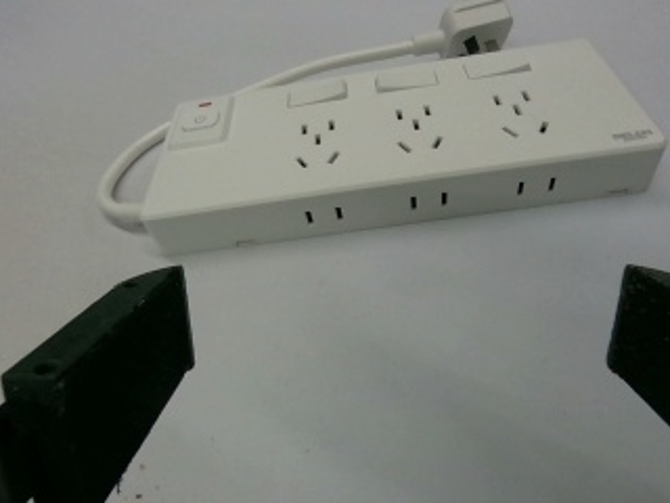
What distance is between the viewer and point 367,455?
13.9cm

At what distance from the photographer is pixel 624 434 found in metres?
0.13

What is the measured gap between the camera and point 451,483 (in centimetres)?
13.0

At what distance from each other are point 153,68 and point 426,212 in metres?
0.24

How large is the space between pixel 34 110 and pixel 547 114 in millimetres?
326

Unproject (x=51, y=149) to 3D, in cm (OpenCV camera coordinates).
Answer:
(-17.2, -6.2, 28.3)

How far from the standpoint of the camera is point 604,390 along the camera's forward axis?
13.8 centimetres

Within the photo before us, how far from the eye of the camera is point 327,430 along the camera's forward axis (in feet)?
0.48

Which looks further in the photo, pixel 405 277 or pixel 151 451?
pixel 405 277

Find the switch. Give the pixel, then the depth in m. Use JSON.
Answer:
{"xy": [199, 118], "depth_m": 0.226}

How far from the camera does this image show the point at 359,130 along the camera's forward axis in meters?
0.20

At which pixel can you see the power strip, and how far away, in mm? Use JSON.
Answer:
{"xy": [407, 137], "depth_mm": 194}

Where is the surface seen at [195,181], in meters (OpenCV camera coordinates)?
(-0.060, -0.030, 0.200)

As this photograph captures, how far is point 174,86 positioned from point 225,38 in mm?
63

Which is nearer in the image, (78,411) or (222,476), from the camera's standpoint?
(78,411)

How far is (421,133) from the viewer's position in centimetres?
19.3

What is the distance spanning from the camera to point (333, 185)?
0.18 meters

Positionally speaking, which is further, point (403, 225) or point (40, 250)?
point (40, 250)

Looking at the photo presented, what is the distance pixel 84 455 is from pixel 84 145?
10.32 inches
